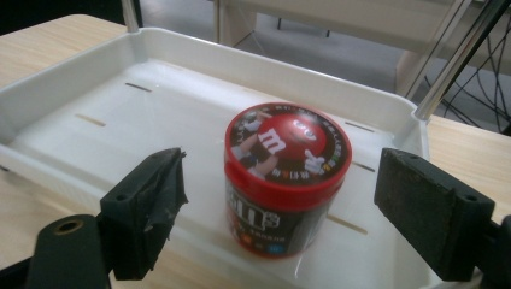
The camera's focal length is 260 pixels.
What's the distance from my viewpoint to the round jar at [283, 181] in centimetres? Number only.
11.3
Could you tell me whether the round jar at [283, 181] would fit into a gap 10 centimeters wide? True or false?
True
How long is the round jar at [283, 181] at its longest point in centimetres? Number only.
9.0
